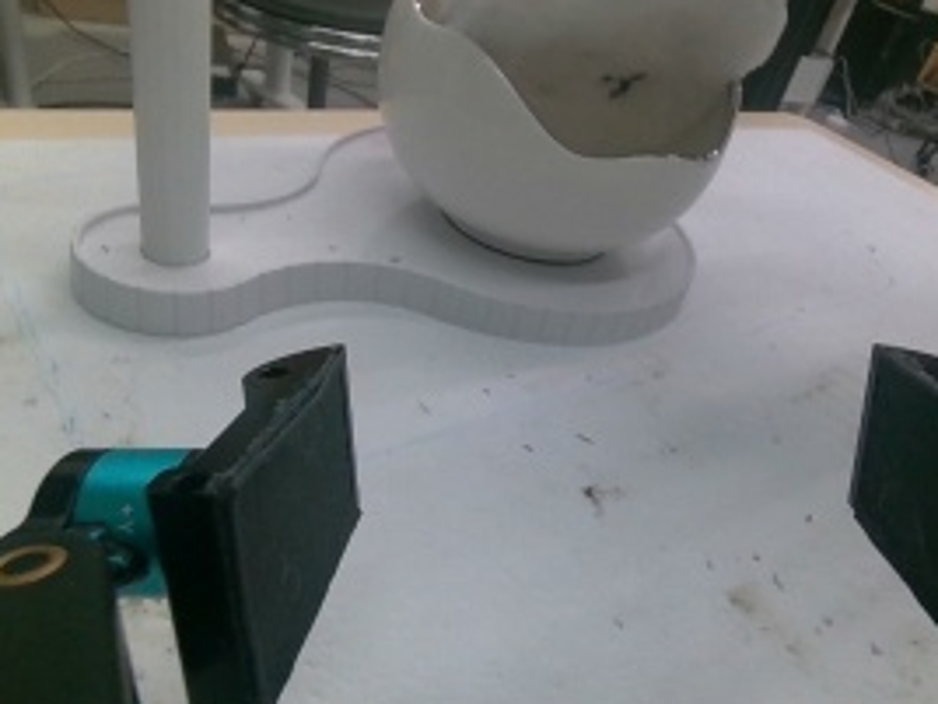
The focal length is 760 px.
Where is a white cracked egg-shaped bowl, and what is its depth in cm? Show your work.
Position in the image: (558, 204)
Endpoints: (378, 66), (693, 202)
Span in the image = sqrt((693 - 378)^2 + (202 - 66)^2) = 343 px
Actual span ≈ 12.4 cm
Distance from the camera = focal length * actual span / span in the image = 760 * 12.4 / 343 = 27.5 cm
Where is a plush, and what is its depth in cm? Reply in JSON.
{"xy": [624, 47], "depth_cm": 25.1}
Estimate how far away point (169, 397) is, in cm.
21.2
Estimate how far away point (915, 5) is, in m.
3.529
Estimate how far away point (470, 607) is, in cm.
18.4
